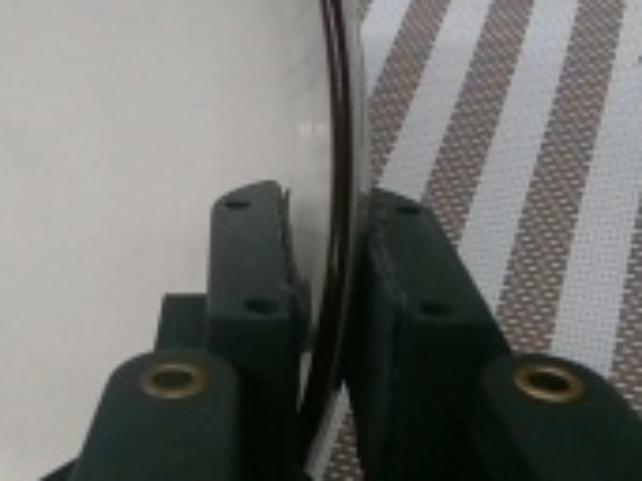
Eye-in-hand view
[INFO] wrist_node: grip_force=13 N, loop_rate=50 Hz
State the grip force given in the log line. The logged grip force is 13 N.
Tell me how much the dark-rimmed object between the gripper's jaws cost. I can't tell from the photo what it cost.
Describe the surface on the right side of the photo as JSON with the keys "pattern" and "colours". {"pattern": "stripes", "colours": ["brown", "white"]}
What distance is the point at pixel (24, 125) from the camera at, in centimetres? Leave out the unit. 15.9
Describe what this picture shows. Two dark gripper jaws are on either side of a thin, curved object with a dark rim, with a plain pale area on the left and a striped woven material on the right.
